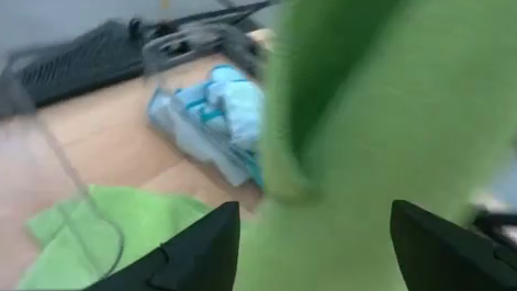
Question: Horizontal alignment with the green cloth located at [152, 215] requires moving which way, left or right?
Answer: Left.

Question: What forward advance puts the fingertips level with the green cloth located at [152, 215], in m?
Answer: Around 0.218 metres.

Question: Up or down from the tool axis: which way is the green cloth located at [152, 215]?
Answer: Down.

